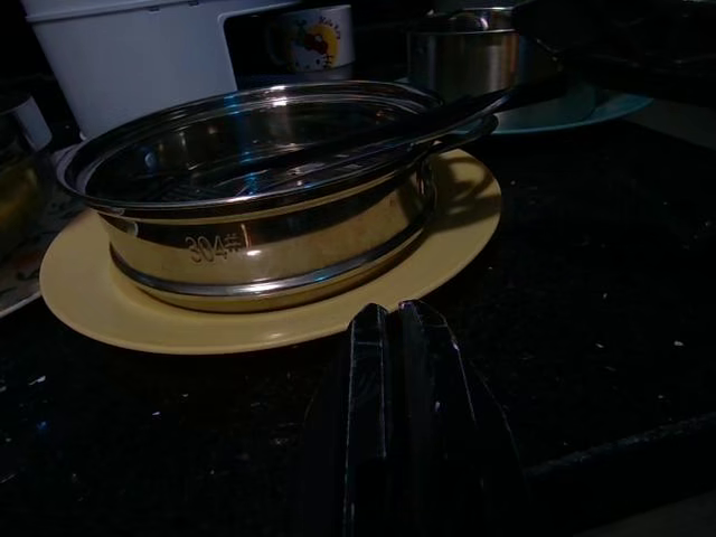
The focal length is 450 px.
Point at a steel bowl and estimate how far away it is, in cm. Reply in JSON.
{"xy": [209, 239], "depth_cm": 16.4}
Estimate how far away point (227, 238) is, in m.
0.163
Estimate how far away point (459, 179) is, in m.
0.242
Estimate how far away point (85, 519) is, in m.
0.124
